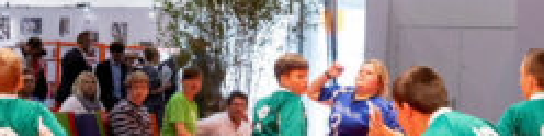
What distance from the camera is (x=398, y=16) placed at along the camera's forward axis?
13122mm

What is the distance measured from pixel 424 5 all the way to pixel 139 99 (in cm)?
543

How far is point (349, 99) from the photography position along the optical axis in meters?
6.66

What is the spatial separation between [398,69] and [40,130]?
8598mm

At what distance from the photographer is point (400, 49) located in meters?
13.1

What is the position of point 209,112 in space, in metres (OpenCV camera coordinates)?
(-0.52, 0.37, 10.95)

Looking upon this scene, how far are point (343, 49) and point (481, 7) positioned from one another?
4617mm

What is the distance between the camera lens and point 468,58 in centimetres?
1317

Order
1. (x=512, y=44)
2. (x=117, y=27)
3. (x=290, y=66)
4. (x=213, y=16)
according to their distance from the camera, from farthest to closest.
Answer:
(x=117, y=27) → (x=512, y=44) → (x=213, y=16) → (x=290, y=66)

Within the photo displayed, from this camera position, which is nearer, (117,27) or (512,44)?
(512,44)

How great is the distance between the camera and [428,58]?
43.3 ft

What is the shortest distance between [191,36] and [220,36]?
26 cm

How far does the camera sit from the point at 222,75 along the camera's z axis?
1089 centimetres

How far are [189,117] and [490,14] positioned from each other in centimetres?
532

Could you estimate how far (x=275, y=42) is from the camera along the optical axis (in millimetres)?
11406

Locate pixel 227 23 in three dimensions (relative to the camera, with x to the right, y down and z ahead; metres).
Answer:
(-0.37, -0.37, 10.81)

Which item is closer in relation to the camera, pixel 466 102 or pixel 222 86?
pixel 222 86

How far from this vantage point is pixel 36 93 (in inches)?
425

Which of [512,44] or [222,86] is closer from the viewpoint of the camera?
[222,86]

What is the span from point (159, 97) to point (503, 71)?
12.8 feet

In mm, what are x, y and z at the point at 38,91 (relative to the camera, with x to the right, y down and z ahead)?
(-1905, 188, 10855)

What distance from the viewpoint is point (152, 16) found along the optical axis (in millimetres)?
16339

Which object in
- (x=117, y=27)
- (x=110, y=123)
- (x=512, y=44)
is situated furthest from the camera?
(x=117, y=27)
